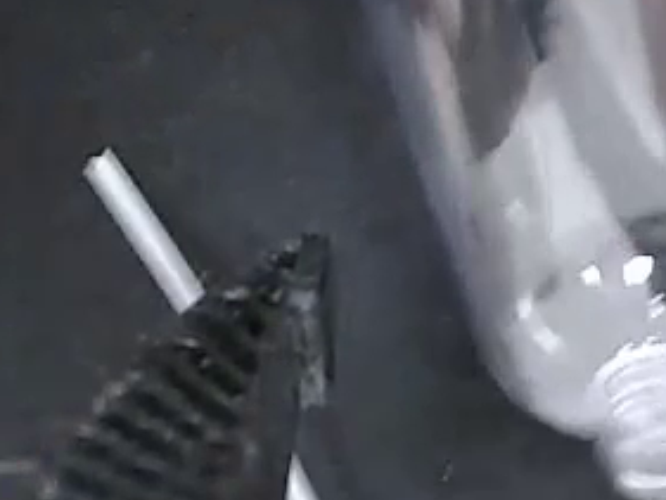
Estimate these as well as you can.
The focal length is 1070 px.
The spot at (x=13, y=377) sits eighteen centimetres from the camera.
The spot at (x=129, y=22) sits fifteen centimetres from the camera.
The spot at (x=456, y=342) sits eighteen centimetres from the camera.
